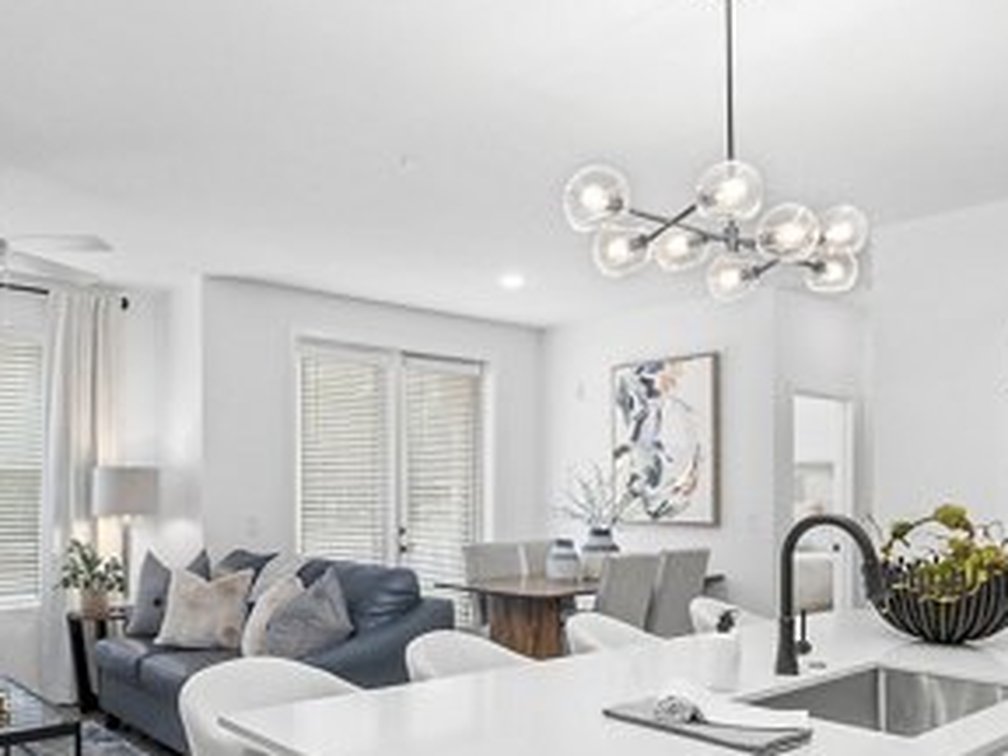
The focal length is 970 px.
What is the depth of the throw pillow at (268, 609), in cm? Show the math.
Edge pixels: (296, 575), (242, 655)
Actual size: about 44.9 cm
Size in the image = sqrt((296 - 242)^2 + (655 - 575)^2) = 97 px
Distance from the camera = focal length * actual size / size in the image = 970 * 44.9 / 97 = 449.0 cm
